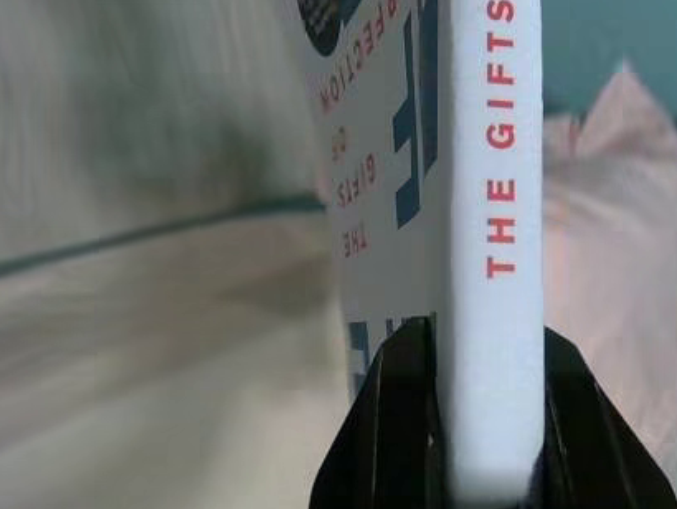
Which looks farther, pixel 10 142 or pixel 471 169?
pixel 10 142

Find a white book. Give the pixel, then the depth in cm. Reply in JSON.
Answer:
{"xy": [492, 126], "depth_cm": 7.8}

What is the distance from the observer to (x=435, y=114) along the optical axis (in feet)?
0.27

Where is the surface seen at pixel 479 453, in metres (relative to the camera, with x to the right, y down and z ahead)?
(0.015, 0.022, 0.071)

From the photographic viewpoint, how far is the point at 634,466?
68 mm

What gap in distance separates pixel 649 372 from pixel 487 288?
1.607ft

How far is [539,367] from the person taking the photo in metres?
0.07

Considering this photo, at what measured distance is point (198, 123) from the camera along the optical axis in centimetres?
81.3

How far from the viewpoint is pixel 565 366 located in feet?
0.27

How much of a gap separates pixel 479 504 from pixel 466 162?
3.8 cm

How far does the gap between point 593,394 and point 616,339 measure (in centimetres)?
43.4

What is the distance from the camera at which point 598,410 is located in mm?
74

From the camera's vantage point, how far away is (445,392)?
75mm

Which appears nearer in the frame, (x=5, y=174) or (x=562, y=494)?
(x=562, y=494)

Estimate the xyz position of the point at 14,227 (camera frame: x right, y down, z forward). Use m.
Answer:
(-0.327, -0.028, 0.712)

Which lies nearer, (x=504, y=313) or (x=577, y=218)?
(x=504, y=313)

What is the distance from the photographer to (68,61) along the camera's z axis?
72.6 centimetres

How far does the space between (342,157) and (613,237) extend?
0.36m
